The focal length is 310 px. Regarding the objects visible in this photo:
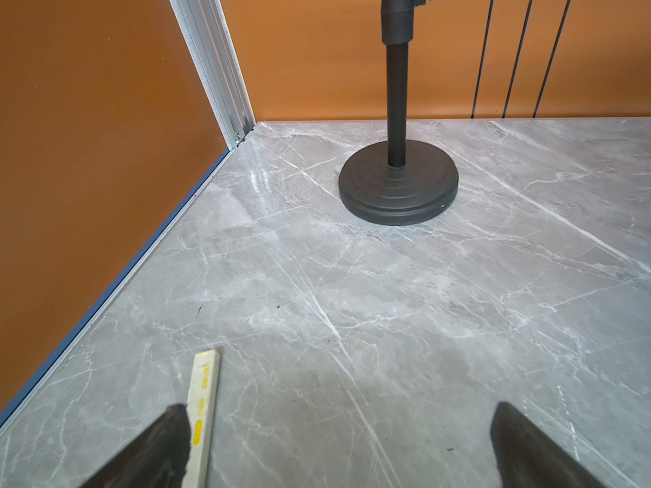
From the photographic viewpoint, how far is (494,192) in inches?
10.69

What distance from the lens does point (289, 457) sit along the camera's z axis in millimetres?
163

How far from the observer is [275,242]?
0.903 ft

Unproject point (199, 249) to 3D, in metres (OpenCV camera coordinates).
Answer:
(-0.112, 0.004, 0.286)

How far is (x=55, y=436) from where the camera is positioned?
194 millimetres

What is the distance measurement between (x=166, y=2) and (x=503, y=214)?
16.68 inches

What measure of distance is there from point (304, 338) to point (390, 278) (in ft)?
0.24

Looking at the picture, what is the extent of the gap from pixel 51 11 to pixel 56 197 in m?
0.14

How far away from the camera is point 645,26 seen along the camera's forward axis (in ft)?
0.97

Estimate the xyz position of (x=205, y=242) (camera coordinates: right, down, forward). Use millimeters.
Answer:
(-109, -2, 291)

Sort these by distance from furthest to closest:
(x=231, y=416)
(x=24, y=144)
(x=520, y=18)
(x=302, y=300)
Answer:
(x=520, y=18), (x=24, y=144), (x=302, y=300), (x=231, y=416)

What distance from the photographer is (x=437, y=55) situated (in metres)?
0.37

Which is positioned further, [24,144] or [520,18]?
[520,18]

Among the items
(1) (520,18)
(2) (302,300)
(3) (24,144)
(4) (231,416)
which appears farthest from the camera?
(1) (520,18)

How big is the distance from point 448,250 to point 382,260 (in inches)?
2.04

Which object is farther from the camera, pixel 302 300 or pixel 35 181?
pixel 35 181

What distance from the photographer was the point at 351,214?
283 millimetres

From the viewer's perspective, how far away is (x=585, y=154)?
0.29 m

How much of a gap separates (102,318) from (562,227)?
36.4 centimetres

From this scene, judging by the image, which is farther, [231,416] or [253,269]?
[253,269]

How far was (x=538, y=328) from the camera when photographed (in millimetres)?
183

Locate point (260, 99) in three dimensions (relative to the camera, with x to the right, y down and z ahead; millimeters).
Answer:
(-96, -203, 473)

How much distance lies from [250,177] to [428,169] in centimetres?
19.3
